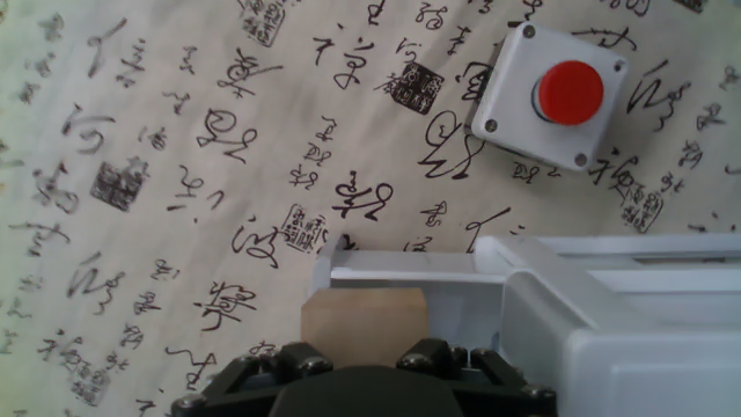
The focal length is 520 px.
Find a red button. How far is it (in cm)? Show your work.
Position in the image: (571, 88)
Edge pixels: (538, 92), (603, 92)
Span in the image = 603 − 538 = 65 px
Real span ≈ 3.2 cm
Depth = focal length × real span ÷ span in the image = 520 × 3.2 ÷ 65 = 25.6 cm
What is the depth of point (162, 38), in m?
0.351
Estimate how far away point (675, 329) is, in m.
0.193
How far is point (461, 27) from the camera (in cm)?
35.0
